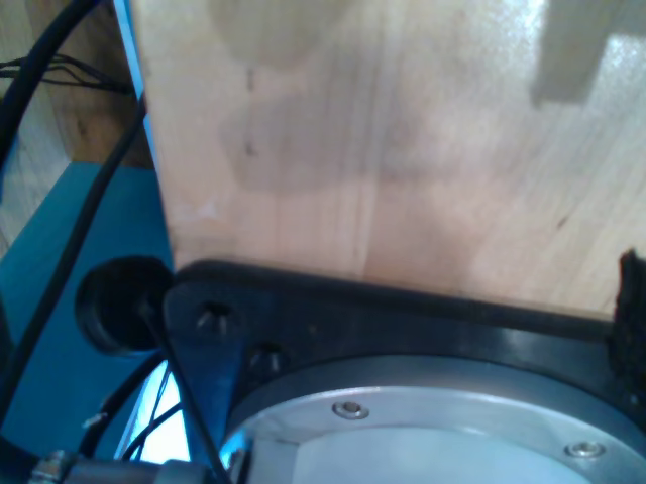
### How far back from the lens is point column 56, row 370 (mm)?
~922 mm

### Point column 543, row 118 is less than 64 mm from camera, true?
No

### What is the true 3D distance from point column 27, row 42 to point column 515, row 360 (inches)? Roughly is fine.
~40 in

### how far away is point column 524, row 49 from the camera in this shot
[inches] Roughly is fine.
~4 in

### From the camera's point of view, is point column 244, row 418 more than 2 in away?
Yes

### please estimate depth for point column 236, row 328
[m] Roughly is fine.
~0.14 m

